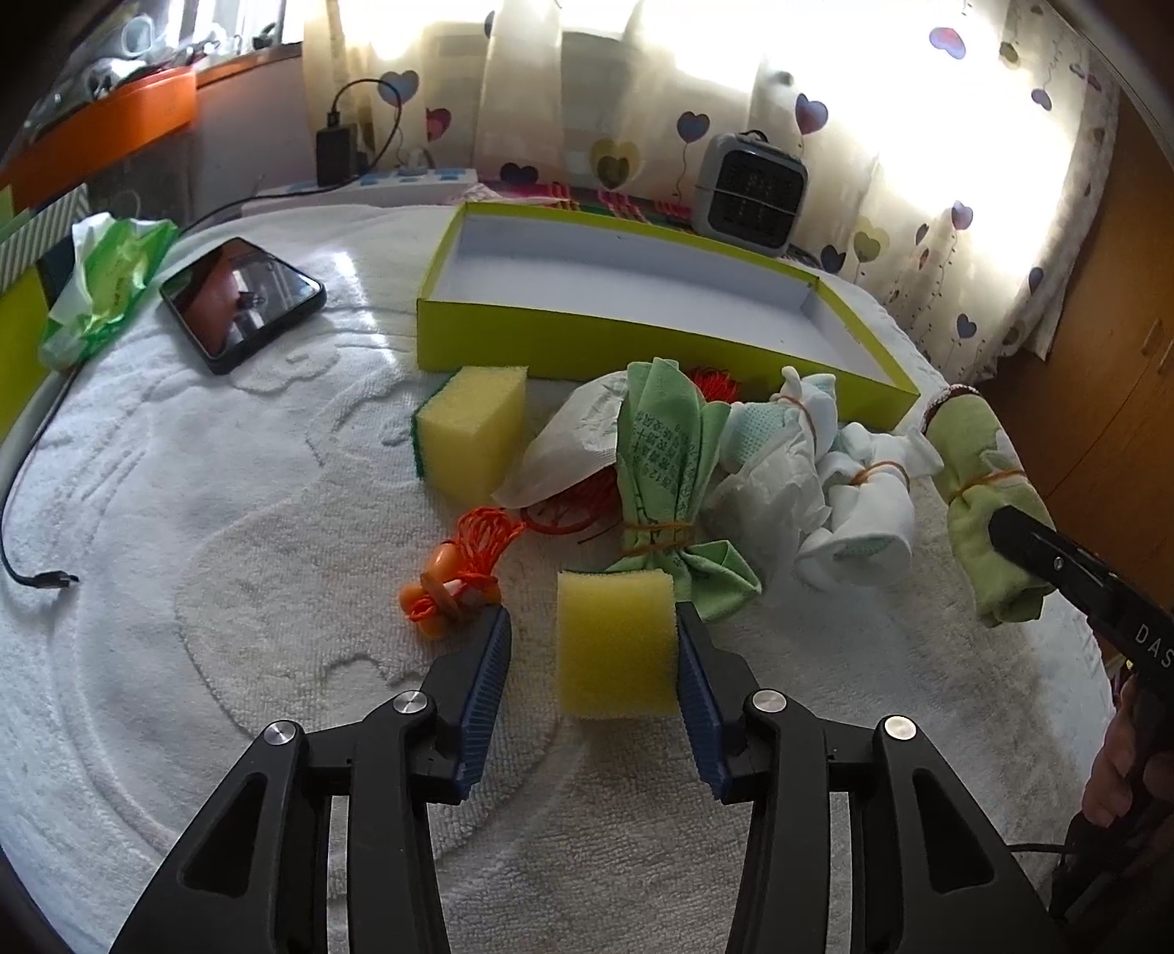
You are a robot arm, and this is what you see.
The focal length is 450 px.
Prompt: Please work out how wide the yellow sponge at (617, 621) is. Use a full sentence.
Response: The yellow sponge at (617, 621) is approximately 1.1 inches in width.

Prompt: What's the straight distance from the black phone at (238, 296) over to the green towel at (963, 428)? Use a full sentence.
Response: Taking depth into account, the black phone at (238, 296) and the green towel at (963, 428) are 15.1 inches apart.

Prompt: How much distance separates the camera from the black phone? Use a full sentence.
Response: Seen from the camera, the black phone lies at a depth of 7.1 inches.

Prompt: Tell me: the green towel at (963, 428) or the lime-green box at (560, 293), which is nearer the camera? Use a full sentence.
Response: The nearer to the camera, of the green towel at (963, 428) and the lime-green box at (560, 293), is the green towel.

